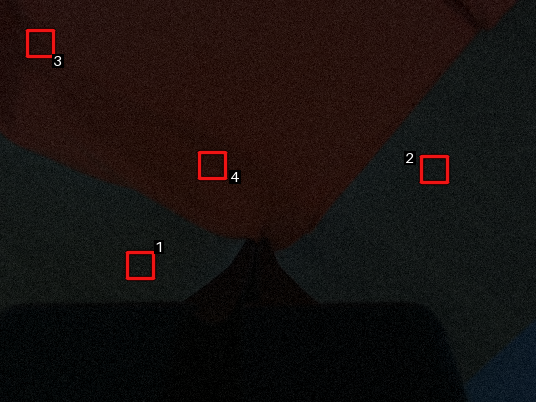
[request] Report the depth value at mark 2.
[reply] 233 mm
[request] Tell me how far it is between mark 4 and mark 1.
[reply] 95 mm
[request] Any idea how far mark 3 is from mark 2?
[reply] 272 mm
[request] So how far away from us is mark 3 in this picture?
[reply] 204 mm
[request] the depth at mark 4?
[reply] 221 mm
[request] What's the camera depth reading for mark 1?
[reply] 245 mm
